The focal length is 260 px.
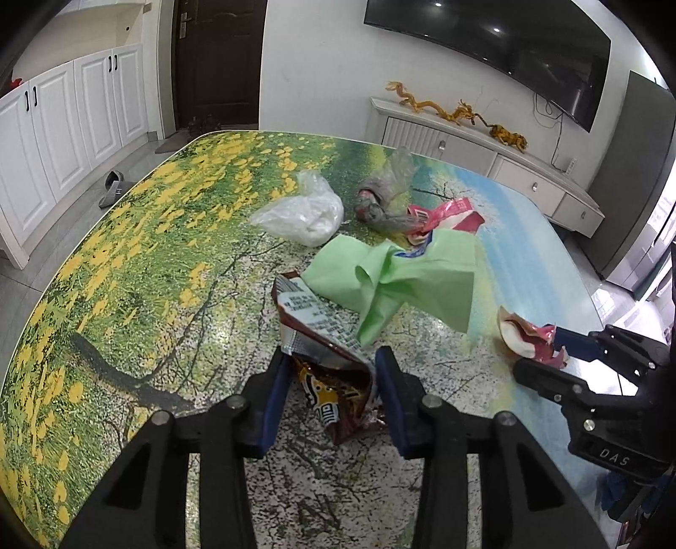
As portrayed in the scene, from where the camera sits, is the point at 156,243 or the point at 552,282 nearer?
the point at 156,243

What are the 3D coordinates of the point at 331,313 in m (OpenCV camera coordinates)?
(-0.002, 0.016, 0.146)

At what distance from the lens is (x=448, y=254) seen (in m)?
0.11

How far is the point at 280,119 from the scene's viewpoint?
1200 millimetres

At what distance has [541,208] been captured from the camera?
3.735 feet

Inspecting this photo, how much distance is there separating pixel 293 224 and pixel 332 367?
94 millimetres

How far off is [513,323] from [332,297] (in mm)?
116

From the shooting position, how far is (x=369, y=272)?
128mm

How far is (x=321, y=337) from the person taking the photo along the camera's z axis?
0.348 ft

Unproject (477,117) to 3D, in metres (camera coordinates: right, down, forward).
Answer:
(0.761, -0.892, 1.015)

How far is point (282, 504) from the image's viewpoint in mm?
82

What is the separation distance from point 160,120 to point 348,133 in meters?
1.55

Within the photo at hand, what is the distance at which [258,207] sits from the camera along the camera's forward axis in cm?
21.2

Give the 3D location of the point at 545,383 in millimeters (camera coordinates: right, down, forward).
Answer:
(123, 58, 106)

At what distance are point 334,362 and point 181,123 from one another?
2.49 meters

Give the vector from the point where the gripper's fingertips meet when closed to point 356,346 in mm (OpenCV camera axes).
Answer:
(12, -3, 0)

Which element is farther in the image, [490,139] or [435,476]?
[490,139]

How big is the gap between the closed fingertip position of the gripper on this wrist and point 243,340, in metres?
0.05

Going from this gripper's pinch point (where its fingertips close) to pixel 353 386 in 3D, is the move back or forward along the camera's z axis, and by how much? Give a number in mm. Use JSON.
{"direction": "back", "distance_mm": 22}

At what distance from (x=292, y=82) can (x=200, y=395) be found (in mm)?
1444

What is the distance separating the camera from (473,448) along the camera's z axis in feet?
0.20

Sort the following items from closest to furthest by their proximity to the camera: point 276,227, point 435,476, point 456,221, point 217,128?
point 435,476
point 276,227
point 456,221
point 217,128

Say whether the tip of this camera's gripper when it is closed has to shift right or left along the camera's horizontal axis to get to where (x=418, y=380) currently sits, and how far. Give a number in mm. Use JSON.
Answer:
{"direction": "right", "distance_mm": 32}

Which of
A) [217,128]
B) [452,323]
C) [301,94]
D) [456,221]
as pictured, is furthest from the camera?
[217,128]

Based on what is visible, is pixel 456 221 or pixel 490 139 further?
pixel 490 139

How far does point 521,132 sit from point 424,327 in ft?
5.53

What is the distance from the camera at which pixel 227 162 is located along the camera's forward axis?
26.8 centimetres
